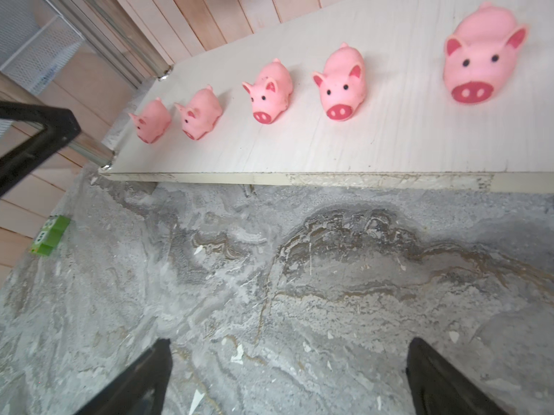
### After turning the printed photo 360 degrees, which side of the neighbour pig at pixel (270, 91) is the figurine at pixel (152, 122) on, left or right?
Left

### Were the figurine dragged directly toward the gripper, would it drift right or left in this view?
Right

